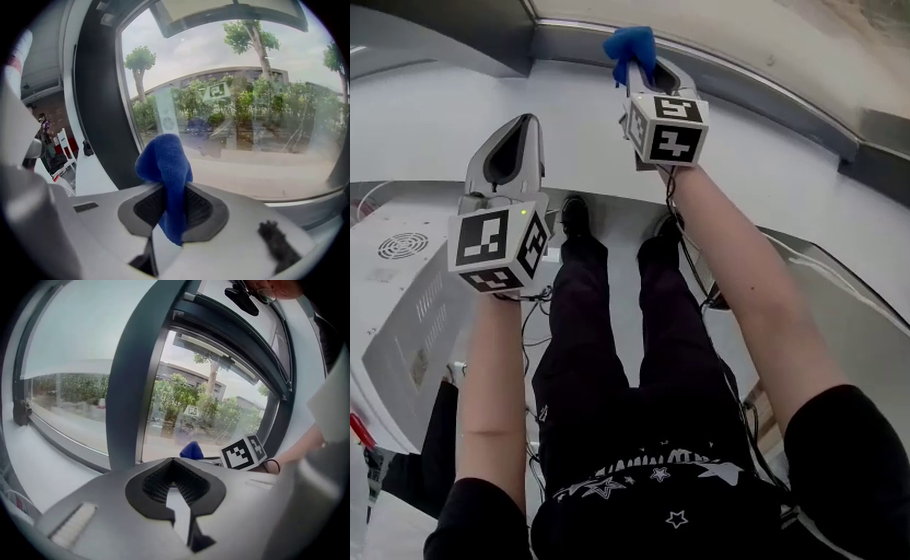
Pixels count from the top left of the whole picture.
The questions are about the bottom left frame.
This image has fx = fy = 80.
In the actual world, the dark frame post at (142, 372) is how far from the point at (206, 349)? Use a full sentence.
The distance separating the dark frame post at (142, 372) and the point at (206, 349) is roughly 0.315 metres.

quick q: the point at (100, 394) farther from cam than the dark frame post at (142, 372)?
yes

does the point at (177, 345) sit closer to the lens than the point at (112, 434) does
no

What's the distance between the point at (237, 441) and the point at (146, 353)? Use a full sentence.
The point at (237, 441) and the point at (146, 353) sit about 0.243 metres from each other.

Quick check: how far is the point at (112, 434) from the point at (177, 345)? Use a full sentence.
From the point at (112, 434) to the point at (177, 345) it is 0.365 metres.

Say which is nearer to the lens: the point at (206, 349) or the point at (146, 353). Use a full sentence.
Of the point at (206, 349) and the point at (146, 353), the shallower in depth is the point at (146, 353).

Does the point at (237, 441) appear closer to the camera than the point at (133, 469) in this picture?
no

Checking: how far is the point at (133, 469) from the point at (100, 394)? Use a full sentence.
The distance separating the point at (133, 469) and the point at (100, 394) is roughly 0.354 metres.

